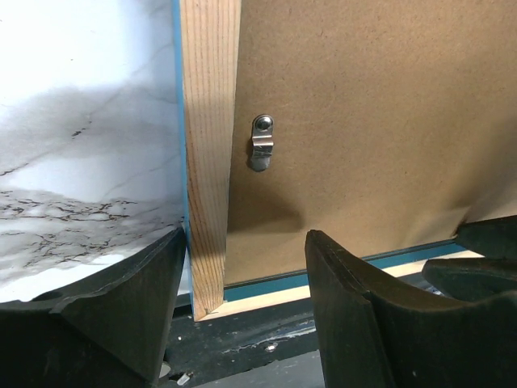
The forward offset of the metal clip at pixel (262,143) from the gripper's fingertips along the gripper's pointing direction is 0.009m.
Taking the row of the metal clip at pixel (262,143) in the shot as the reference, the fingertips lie below it.
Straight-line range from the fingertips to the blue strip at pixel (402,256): 0.115m.
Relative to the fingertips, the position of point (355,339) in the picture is lower.
